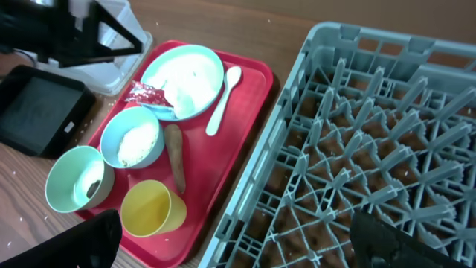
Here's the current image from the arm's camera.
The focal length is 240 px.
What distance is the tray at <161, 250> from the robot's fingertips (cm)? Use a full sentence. The distance separating the tray at <161, 250> from the fingertips is 34.9 cm.
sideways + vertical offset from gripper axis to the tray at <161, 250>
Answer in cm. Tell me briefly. Shift 12.1 cm to the left and 25.9 cm down.
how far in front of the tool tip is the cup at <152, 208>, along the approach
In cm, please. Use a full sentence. Ignoring sideways offset, the cup at <152, 208> is ahead of the fingertips along the approach axis by 23.1 cm.
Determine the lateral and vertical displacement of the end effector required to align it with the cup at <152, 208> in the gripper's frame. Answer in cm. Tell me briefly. You'd move 13.5 cm to the left and 20.0 cm down.
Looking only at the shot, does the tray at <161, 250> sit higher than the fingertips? No.
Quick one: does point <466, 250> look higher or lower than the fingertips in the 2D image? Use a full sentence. In the 2D image, point <466, 250> appears lower than the fingertips.
